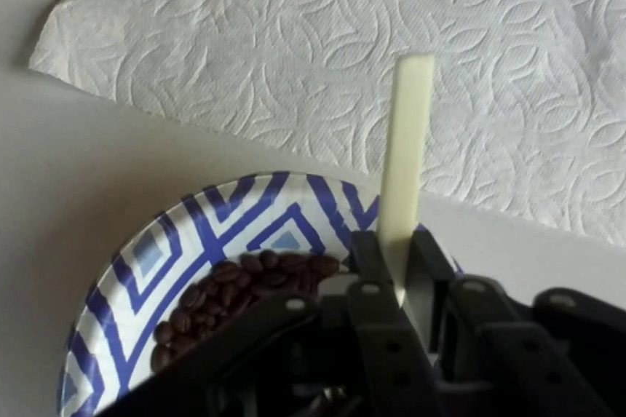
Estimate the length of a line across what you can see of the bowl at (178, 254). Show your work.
Real span ≈ 11.4 cm
Edges: (60, 382), (328, 177)
Span in the image = √((328 - 60)² + (382 - 177)²) = 337 px
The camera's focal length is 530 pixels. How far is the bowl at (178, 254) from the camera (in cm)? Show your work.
Depth = focal length · real span / span in the image = 530 · 11.4 / 337 = 17.9 cm
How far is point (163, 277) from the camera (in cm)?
19.8
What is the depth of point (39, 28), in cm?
22.5
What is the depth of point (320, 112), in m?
0.236
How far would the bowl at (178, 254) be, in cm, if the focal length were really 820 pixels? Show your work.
Depth = focal length · real span / span in the image = 820 · 11.4 / 337 = 27.7 cm
